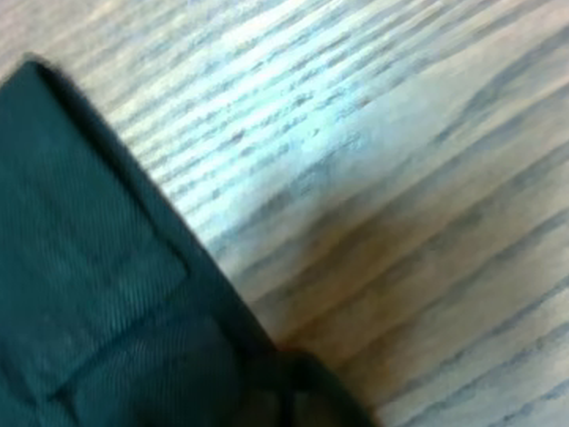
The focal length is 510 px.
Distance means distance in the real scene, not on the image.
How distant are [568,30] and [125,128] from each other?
0.097 metres

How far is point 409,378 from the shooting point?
0.361ft

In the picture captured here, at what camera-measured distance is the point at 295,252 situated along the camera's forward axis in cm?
11.3

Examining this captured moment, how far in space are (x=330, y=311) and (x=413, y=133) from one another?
1.67 inches

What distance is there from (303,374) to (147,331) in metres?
0.036

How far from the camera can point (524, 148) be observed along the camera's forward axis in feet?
0.352

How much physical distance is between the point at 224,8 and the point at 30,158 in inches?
2.15

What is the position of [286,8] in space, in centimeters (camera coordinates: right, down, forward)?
(0.0, -4.5, 11.3)

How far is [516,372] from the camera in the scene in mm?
107

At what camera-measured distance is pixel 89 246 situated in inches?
4.49

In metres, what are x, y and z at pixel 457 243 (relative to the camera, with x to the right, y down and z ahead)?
(0.037, 0.006, 0.109)

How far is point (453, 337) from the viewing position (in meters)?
0.109

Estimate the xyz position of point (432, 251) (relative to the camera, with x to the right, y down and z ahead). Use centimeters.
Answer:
(3.2, 0.8, 10.9)

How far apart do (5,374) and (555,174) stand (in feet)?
0.426

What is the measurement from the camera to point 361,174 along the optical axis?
111mm

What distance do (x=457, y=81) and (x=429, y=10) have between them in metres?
0.016

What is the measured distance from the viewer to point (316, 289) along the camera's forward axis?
0.369 ft

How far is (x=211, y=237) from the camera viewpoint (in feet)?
0.378
